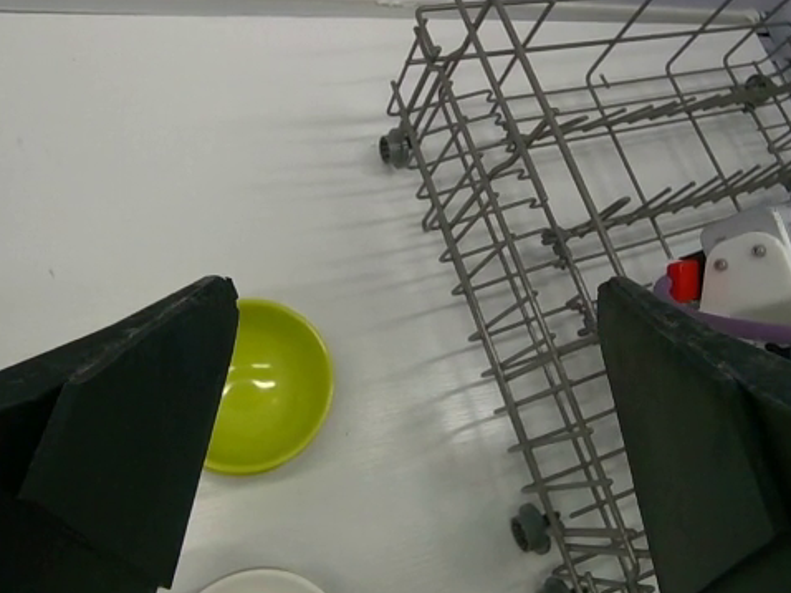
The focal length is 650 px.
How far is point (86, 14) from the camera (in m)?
0.559
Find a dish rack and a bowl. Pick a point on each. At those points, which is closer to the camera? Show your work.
Dish rack: at (616, 81), depth ≈ 68.3 cm
Bowl: at (278, 385), depth ≈ 45.4 cm
Comparison: 45.4 < 68.3
Answer: bowl
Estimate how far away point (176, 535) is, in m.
0.116
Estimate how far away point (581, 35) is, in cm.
70.7
